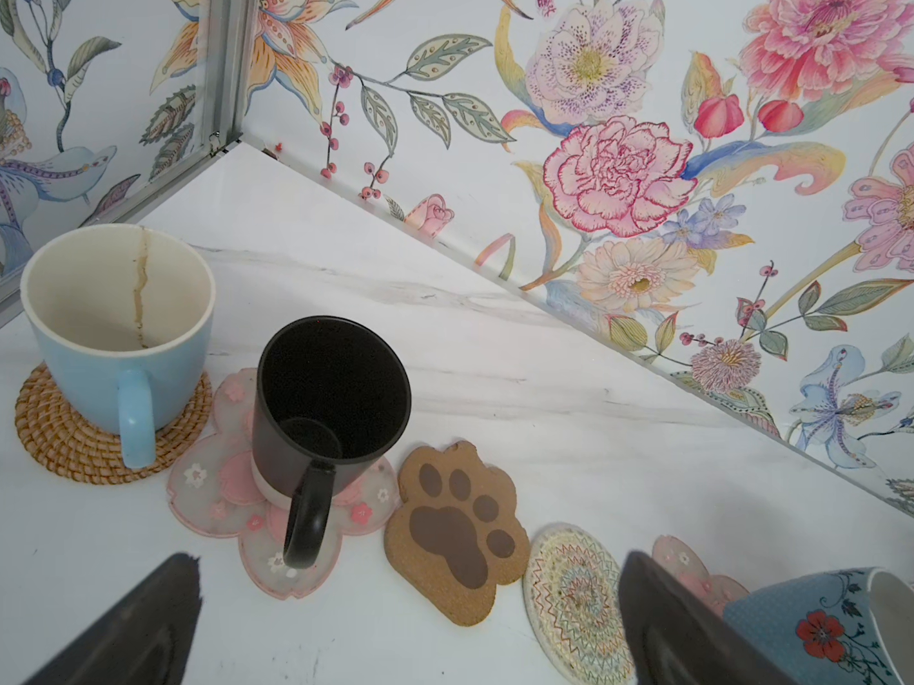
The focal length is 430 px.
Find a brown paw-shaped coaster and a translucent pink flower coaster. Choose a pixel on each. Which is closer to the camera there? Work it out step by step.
Brown paw-shaped coaster: at (456, 535), depth: about 32.5 cm
Translucent pink flower coaster: at (204, 486), depth: about 28.1 cm
Comparison: 28.1 < 32.5
Closer: translucent pink flower coaster
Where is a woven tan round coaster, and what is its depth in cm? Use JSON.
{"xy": [66, 444], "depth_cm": 26.2}
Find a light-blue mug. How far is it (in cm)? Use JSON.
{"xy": [98, 370], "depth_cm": 20.2}
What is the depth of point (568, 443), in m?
0.437
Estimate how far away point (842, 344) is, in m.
0.550
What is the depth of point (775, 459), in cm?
57.3
